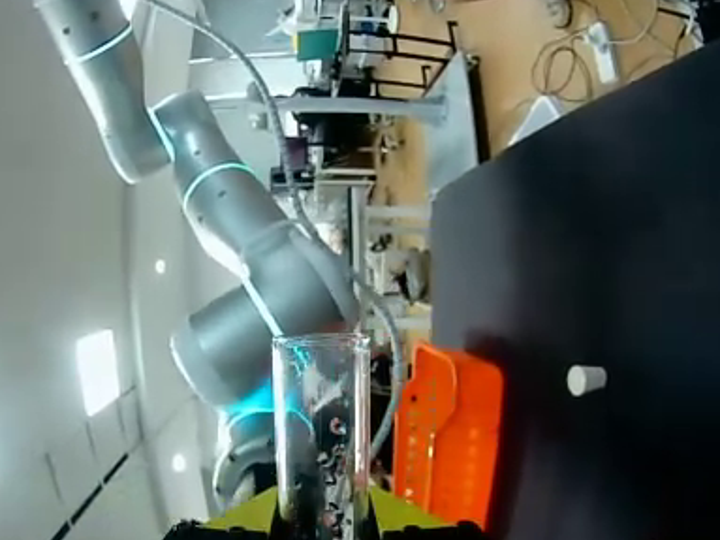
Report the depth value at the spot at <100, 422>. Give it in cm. 249.8 cm
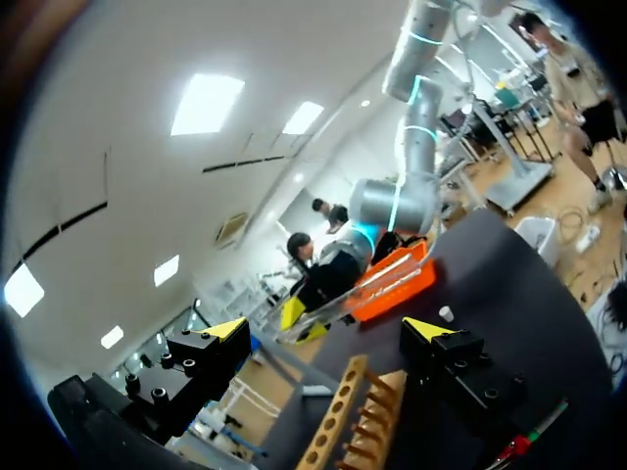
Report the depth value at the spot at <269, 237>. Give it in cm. 638.1 cm
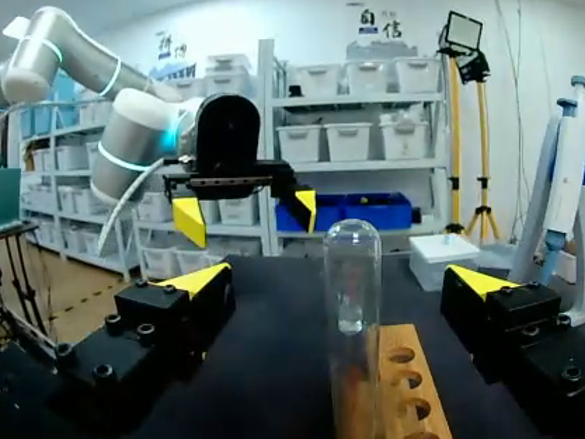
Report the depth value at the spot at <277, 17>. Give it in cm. 215.0 cm
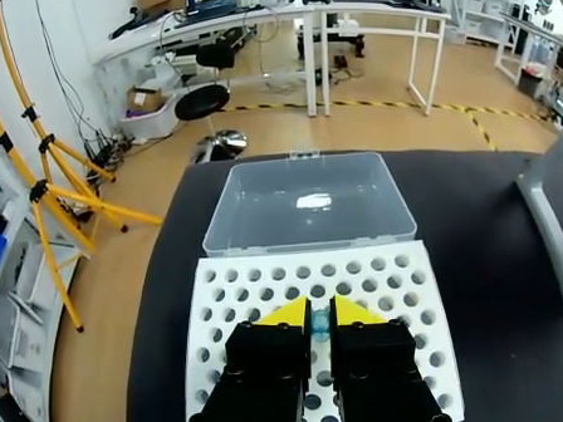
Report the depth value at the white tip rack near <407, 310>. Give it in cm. 11.2 cm
